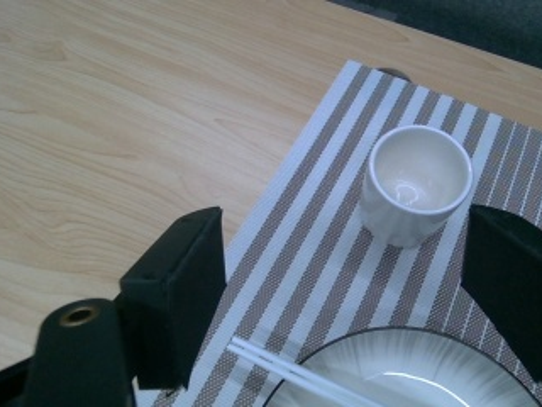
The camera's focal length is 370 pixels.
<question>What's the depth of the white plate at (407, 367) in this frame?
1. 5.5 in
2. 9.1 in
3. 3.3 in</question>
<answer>2</answer>
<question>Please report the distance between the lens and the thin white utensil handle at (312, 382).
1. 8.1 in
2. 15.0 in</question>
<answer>1</answer>
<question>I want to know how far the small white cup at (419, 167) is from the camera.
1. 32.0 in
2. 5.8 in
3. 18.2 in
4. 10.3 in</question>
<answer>4</answer>
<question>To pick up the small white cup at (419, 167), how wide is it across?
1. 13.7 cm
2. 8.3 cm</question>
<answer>2</answer>
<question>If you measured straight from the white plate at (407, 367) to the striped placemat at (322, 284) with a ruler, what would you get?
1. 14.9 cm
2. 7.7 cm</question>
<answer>2</answer>
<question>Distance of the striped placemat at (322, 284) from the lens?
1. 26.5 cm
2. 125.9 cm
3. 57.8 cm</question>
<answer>1</answer>
